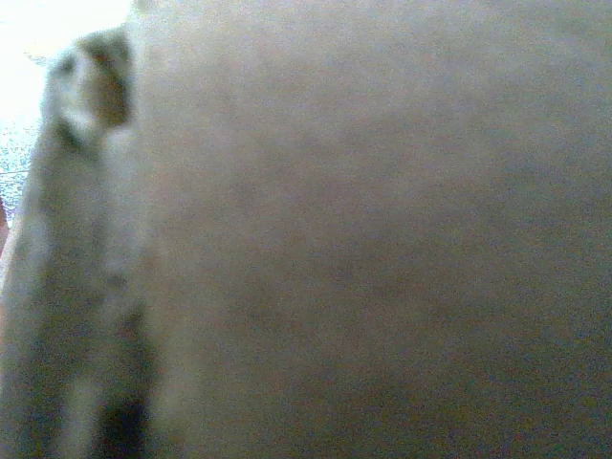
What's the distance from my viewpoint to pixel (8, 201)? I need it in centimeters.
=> 19.9 cm
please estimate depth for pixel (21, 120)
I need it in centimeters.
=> 22.2 cm
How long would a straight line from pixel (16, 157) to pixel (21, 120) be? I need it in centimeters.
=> 2.8 cm
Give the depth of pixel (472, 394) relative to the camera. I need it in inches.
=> 1.5 in
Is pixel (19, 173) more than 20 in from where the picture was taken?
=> nope
